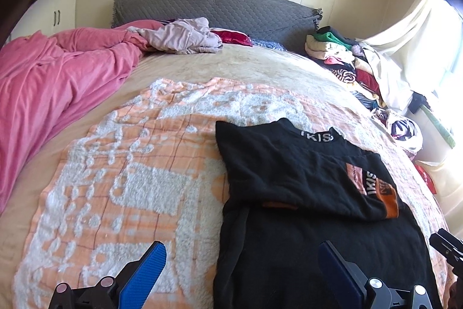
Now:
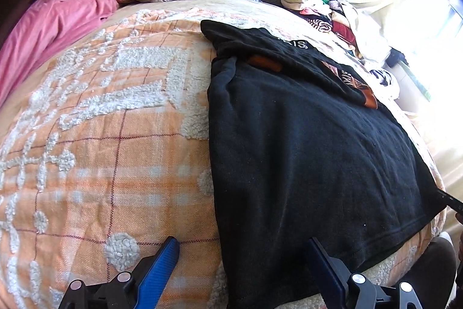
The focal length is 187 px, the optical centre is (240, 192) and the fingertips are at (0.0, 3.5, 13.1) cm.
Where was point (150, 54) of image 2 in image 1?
[159, 186]
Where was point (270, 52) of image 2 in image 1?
[288, 194]
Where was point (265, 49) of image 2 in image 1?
[282, 187]
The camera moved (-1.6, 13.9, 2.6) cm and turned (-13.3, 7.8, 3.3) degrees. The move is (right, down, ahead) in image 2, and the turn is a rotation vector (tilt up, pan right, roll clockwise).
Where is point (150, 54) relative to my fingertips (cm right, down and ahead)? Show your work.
Match in image 1: (159, 186)
Lens distortion: too large to triangulate
Depth by eye ≈ 18.5 cm
Right of the camera ≈ -12.5 cm
Down from the camera ≈ -19.2 cm
From the fingertips = (right, down, depth) - fingertips = (-12.5, -19.2, 18.5) - (0.0, 3.5, 13.1) = (-12.5, -22.7, 5.4) cm
If I closed now, would that point be between the fingertips? no
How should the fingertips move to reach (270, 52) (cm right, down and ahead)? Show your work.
Match in image 1: (288, 194)
Lens distortion: too large to triangulate
Depth by eye ≈ 20.0 cm
Right of the camera ≈ 4.2 cm
Down from the camera ≈ -19.1 cm
From the fingertips = (right, down, depth) - fingertips = (4.2, -19.1, 20.0) - (0.0, 3.5, 13.1) = (4.2, -22.6, 6.9) cm
If I closed now, would that point be between the fingertips? no
